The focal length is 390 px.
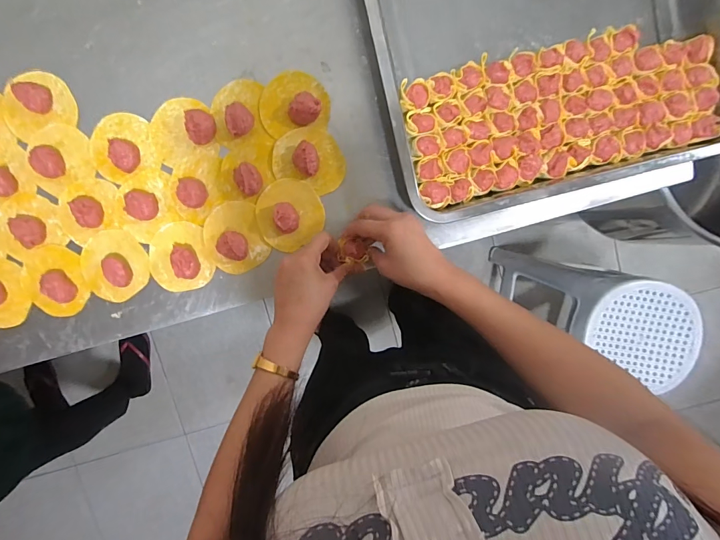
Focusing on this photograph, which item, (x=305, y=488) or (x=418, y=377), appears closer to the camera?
(x=305, y=488)

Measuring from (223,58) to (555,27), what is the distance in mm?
399

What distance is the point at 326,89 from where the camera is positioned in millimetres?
472

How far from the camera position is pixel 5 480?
25.30 inches

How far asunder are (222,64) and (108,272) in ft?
0.930

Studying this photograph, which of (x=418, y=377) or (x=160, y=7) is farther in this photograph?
(x=160, y=7)

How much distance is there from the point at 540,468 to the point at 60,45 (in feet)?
2.013

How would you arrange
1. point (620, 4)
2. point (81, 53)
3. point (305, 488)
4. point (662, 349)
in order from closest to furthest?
point (305, 488) < point (81, 53) < point (620, 4) < point (662, 349)

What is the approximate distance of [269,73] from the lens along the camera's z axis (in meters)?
0.468

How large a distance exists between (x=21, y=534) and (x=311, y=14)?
166.5 cm

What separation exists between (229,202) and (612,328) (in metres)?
0.862

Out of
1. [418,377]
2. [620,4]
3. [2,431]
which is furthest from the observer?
[2,431]

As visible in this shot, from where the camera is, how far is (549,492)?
0.182 m

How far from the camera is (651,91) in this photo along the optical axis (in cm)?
48.5

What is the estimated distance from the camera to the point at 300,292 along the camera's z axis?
412mm

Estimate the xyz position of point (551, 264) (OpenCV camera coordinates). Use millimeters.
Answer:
(491, -9, 1055)

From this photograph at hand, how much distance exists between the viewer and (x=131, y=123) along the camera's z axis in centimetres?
44.3

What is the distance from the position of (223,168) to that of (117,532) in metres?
1.460

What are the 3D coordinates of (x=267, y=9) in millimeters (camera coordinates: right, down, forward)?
(-111, -305, 462)

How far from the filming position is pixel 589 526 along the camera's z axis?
0.169 meters

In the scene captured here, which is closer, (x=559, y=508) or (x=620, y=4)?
(x=559, y=508)

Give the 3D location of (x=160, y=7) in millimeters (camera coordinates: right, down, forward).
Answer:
(-236, -305, 447)

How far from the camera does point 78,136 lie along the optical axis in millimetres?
436
